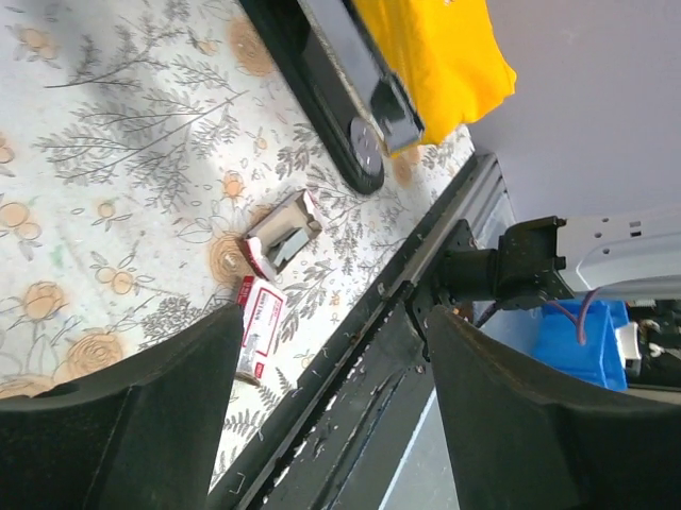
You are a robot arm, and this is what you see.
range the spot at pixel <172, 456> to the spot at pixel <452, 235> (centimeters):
49.9
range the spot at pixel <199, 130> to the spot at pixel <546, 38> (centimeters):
55.0
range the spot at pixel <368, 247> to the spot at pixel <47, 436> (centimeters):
37.5
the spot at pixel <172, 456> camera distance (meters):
0.089
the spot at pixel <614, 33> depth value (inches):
21.8
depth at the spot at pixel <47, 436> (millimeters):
51
